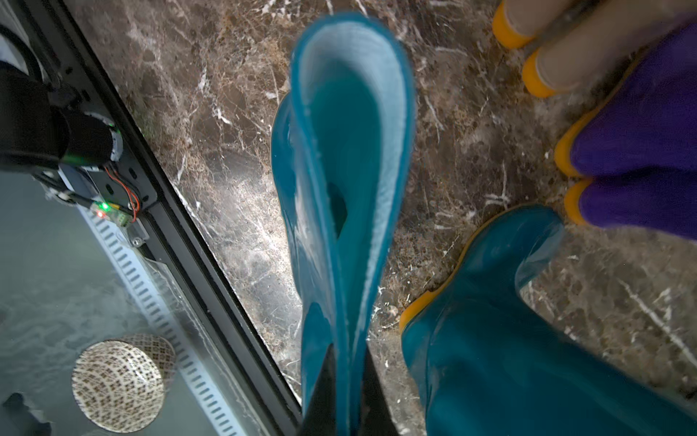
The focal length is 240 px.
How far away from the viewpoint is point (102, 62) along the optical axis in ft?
1.077

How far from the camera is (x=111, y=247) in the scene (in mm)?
348

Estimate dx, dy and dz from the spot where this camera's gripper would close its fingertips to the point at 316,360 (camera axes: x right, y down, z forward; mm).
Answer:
(-15, 11, 17)

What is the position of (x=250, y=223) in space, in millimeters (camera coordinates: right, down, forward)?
(-136, 9, 343)

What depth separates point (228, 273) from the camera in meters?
0.351

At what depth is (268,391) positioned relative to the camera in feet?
1.197

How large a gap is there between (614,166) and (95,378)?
0.666 m

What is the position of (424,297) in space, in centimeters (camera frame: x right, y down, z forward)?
(10.5, 10.2, 33.0)

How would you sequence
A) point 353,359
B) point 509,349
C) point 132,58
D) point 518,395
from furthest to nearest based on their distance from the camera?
1. point 132,58
2. point 509,349
3. point 518,395
4. point 353,359

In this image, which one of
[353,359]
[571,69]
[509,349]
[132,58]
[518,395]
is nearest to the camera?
[353,359]

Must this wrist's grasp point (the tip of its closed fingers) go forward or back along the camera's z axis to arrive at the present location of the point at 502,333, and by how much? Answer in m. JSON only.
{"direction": "forward", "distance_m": 0.113}

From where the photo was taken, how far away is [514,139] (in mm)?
322

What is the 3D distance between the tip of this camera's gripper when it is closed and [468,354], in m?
0.174

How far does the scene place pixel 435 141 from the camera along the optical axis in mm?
325

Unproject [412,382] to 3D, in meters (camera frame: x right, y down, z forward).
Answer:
(0.097, 0.227, 0.358)

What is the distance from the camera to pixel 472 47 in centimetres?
31.3

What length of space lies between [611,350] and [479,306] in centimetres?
28.2

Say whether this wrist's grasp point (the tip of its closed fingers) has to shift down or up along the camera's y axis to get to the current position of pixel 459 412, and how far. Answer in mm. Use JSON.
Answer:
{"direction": "down", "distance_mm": 92}

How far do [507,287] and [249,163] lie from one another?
341 millimetres

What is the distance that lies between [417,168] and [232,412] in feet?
1.410

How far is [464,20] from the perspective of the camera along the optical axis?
1.018 ft

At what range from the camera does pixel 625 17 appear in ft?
0.622

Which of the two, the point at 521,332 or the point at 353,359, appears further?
the point at 521,332

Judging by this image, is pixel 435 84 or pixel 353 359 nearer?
pixel 353 359

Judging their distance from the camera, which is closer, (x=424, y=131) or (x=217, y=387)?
(x=424, y=131)

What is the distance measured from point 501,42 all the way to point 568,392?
35.0 centimetres

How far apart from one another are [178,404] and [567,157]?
62.7cm
